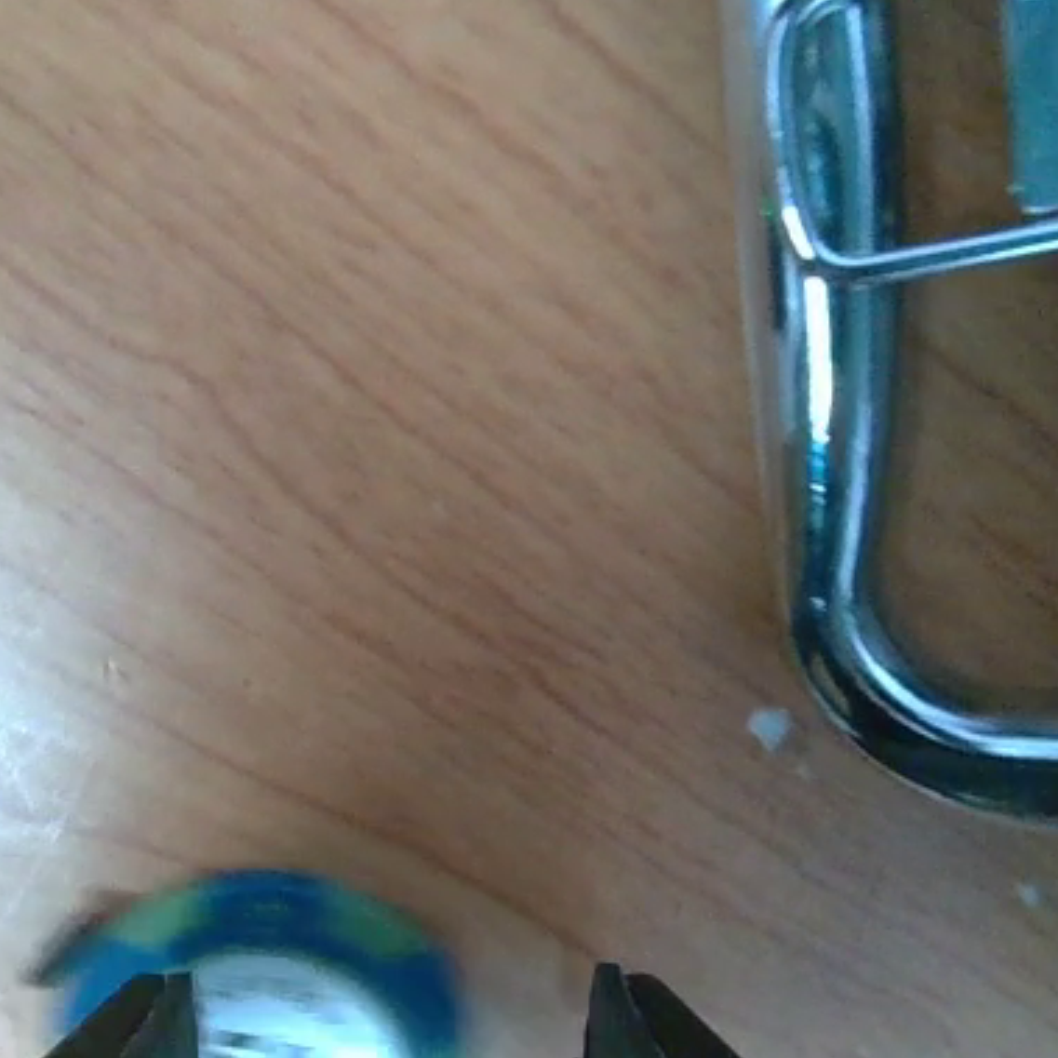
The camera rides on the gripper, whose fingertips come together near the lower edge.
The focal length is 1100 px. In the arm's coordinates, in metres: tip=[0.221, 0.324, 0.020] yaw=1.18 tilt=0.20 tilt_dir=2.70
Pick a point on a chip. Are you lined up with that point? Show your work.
Chip: pixel (330, 1023)
Where the gripper would land: (390, 1000)
Gap right in the image: about -0.006 m
Gap up in the image: about -0.002 m
Image right, in the arm's axes = (cos(yaw), sin(yaw)) = (cos(1.18), sin(1.18)) = (0.381, 0.925)
Image up, in the arm's axes = (-sin(yaw), cos(yaw)) = (-0.925, 0.381)
Move = gap right * image right + gap up * image up = -0.006 * (0.381, 0.925) + (-0.002) * (-0.925, 0.381) = (0.000, -0.006) m
New position = tip + move = (0.221, 0.324) + (0.000, -0.006) = (0.221, 0.318) m
Distance to move = sqrt(0.000^2 + (-0.006)^2) = 0.006 m
Lined up (within 0.02 m)? 0.006 < 0.02, so yes
